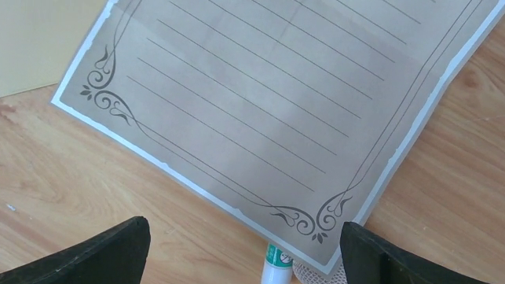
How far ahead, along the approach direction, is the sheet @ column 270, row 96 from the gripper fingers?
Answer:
About 3.1 in, forward only.
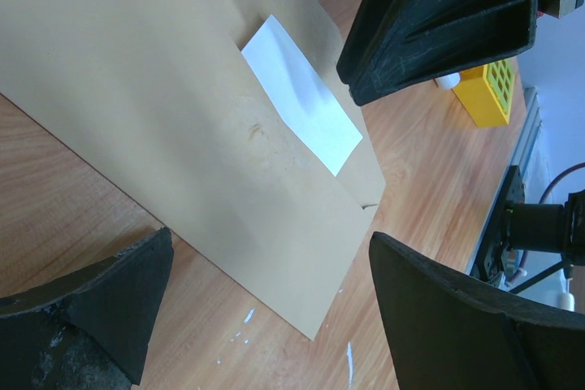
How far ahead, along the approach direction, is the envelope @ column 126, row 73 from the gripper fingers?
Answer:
About 1.9 in, forward only.
